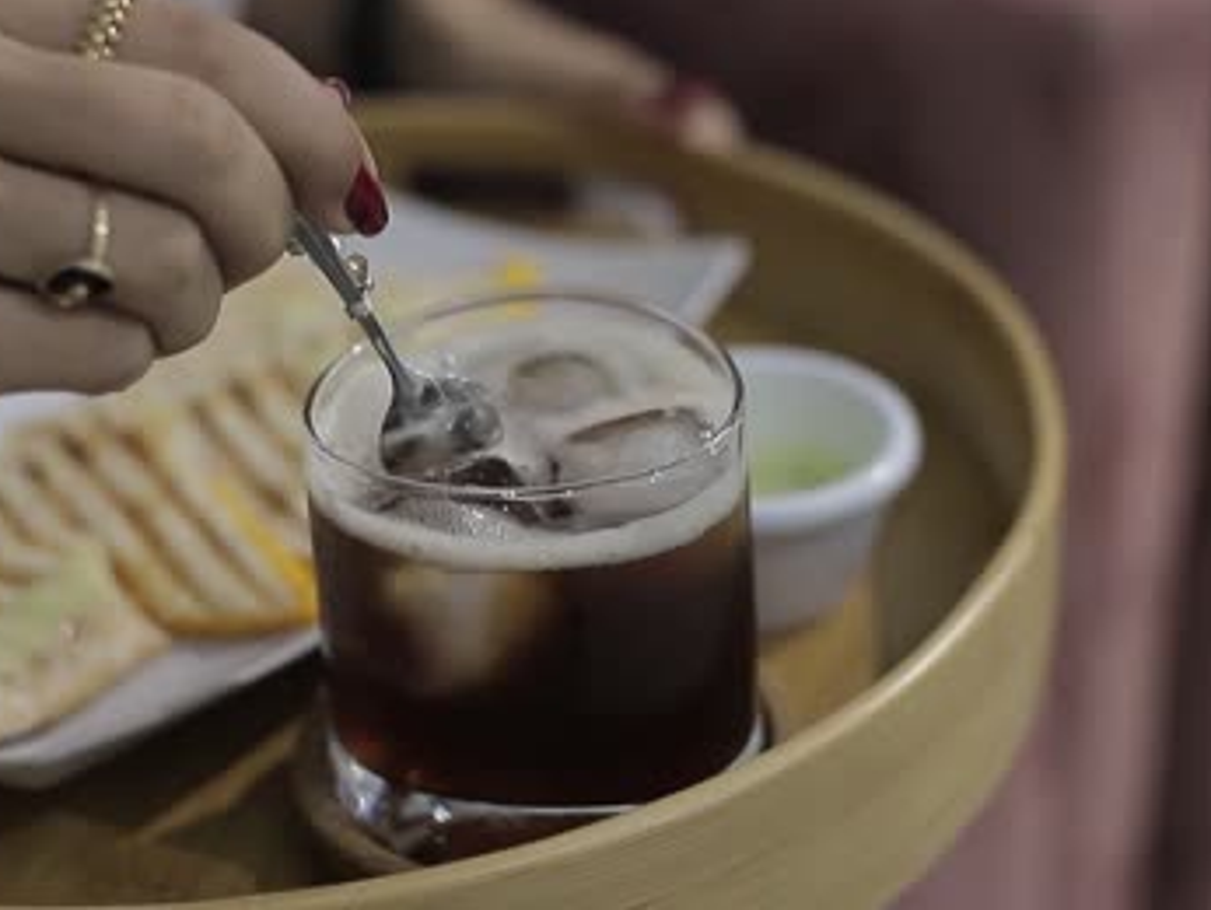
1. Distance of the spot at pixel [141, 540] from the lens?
Roughly 29.0 inches.
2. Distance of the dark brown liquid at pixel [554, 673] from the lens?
Roughly 24.2 inches.
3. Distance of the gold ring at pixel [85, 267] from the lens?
Roughly 21.9 inches.
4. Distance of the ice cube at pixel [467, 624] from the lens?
Roughly 24.1 inches.
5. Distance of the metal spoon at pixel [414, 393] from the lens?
Roughly 24.7 inches.
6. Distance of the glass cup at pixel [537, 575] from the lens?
Roughly 23.8 inches.
